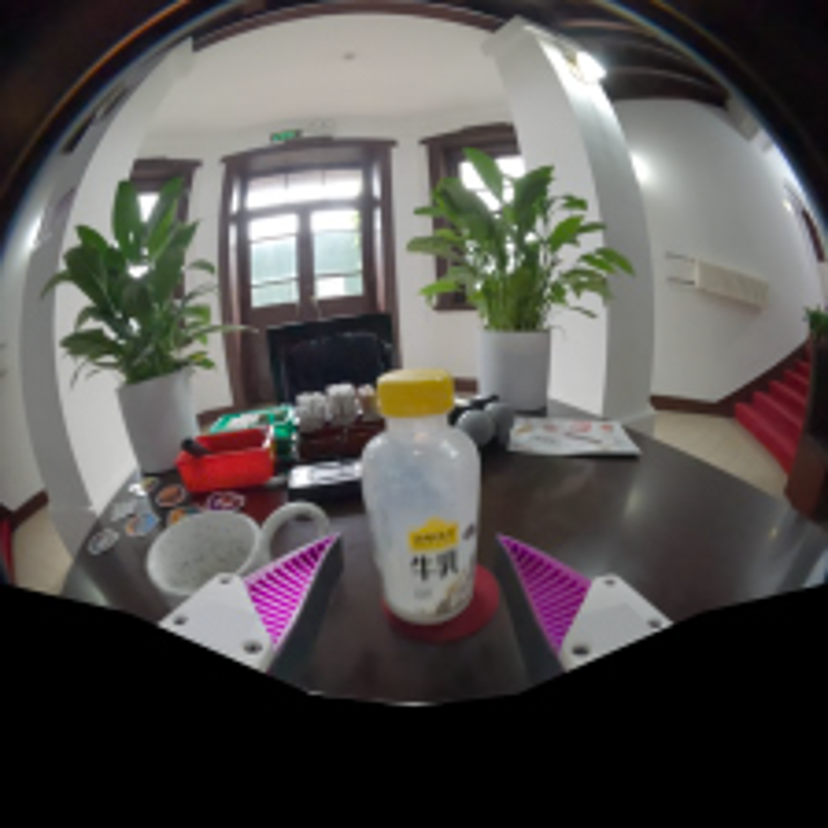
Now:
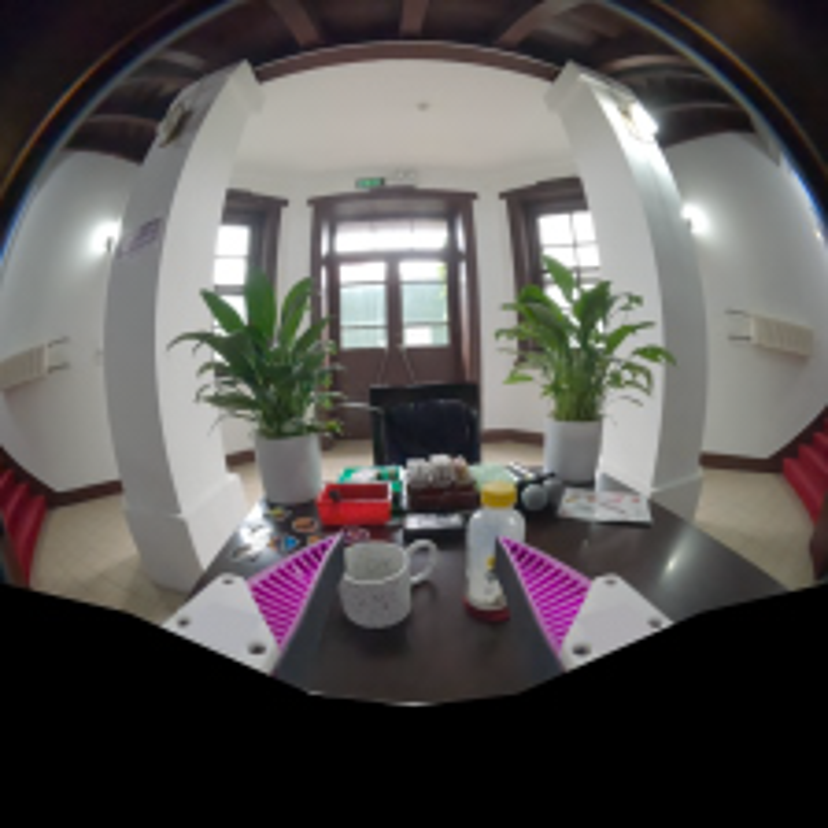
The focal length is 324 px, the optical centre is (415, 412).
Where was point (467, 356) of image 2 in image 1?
[383, 304]
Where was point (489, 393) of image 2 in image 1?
[408, 341]
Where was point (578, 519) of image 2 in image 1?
[539, 453]
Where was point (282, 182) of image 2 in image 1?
[197, 144]
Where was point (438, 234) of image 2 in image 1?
[352, 183]
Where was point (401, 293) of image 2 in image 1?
[312, 245]
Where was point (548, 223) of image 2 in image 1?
[471, 168]
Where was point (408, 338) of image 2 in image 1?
[320, 290]
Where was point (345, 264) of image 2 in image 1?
[256, 219]
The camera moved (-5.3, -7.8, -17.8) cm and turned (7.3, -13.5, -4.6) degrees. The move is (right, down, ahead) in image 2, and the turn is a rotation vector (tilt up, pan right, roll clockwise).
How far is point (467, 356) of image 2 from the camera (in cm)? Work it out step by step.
In image 1: (383, 304)
Lens distortion: small
With the camera's turn undone = (383, 304) rotated by (-7.3, 13.5, 4.6) degrees = (466, 349)
Disparity in y = 349 - 356 = -7 px, too small to triangulate
Depth ≈ 355.8 cm
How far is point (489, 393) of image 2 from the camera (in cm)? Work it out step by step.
In image 1: (408, 341)
Lens distortion: small
With the camera's turn undone = (408, 341) rotated by (-7.3, 13.5, 4.6) degrees = (489, 385)
Disparity in y = 385 - 393 = -8 px, too small to triangulate
Depth ≈ 359.0 cm
